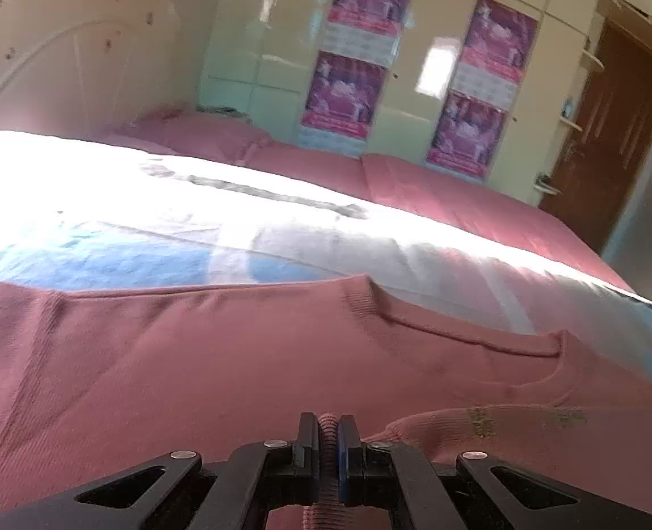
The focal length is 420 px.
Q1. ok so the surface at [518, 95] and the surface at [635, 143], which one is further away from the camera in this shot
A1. surface at [635, 143]

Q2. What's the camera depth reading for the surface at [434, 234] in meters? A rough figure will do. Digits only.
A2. 0.4

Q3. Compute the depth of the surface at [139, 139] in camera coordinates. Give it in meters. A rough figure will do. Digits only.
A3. 1.3

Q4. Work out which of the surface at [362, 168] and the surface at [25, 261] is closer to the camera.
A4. surface at [25, 261]

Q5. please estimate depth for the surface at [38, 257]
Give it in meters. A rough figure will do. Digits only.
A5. 0.2

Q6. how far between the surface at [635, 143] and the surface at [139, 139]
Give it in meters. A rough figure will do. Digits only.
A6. 3.6

